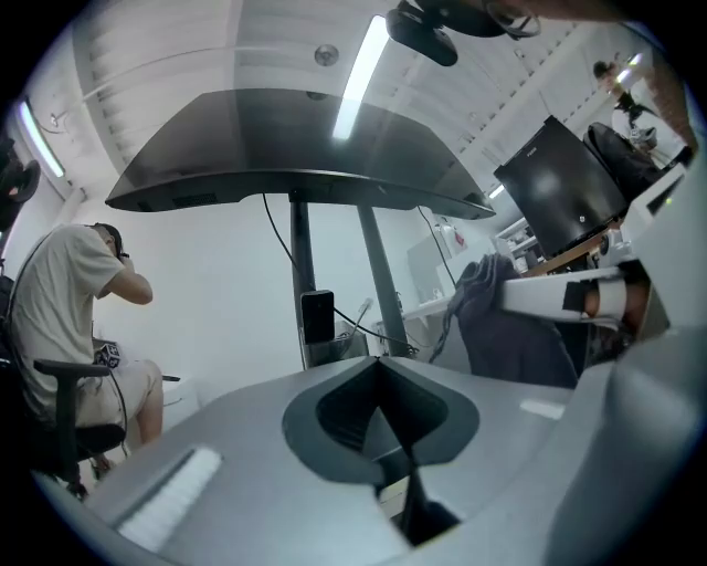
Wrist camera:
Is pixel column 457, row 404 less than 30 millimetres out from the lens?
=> No.
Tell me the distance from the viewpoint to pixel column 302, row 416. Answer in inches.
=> 1.9 inches.
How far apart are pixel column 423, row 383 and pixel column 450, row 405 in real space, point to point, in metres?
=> 0.019 metres.
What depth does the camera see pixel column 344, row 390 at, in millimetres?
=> 70 millimetres.
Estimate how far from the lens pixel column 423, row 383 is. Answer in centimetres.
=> 6.7 centimetres.
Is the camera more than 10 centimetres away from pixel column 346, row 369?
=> No.
